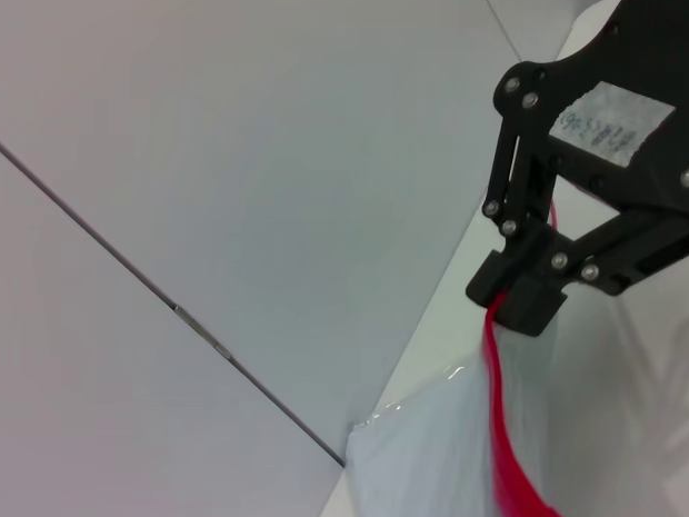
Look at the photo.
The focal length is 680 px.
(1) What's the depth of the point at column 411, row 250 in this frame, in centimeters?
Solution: 49.5 centimeters
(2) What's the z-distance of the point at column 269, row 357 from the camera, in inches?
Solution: 15.8 inches
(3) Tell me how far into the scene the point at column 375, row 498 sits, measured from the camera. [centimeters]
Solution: 39.8 centimeters
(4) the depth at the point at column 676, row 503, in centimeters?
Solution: 29.5 centimeters
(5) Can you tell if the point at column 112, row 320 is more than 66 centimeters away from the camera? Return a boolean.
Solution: False
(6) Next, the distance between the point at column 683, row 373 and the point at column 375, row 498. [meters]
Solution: 0.181 meters
